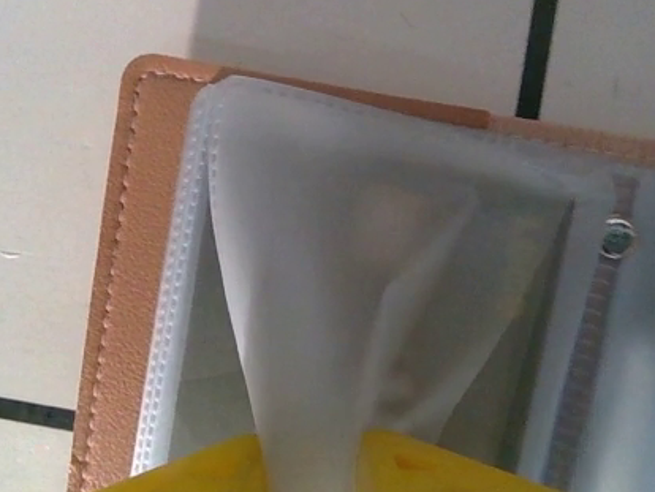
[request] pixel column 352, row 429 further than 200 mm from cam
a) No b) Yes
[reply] a
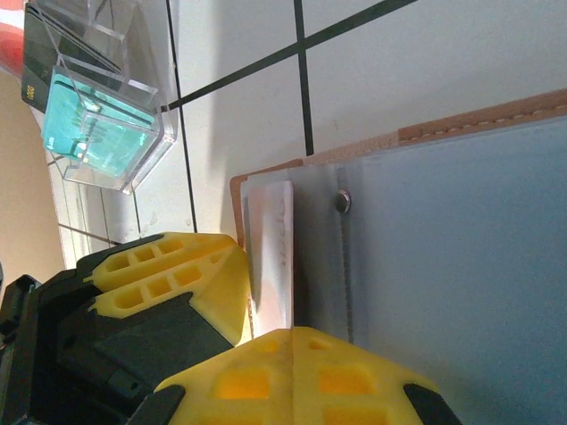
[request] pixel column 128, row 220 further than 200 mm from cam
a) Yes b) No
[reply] a
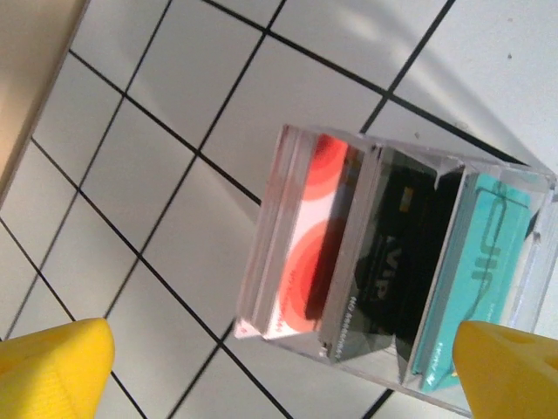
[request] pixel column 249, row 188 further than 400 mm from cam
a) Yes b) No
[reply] b
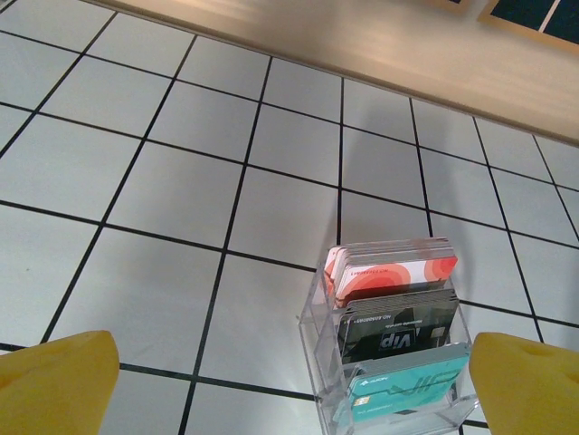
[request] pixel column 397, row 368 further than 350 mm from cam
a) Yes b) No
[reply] b
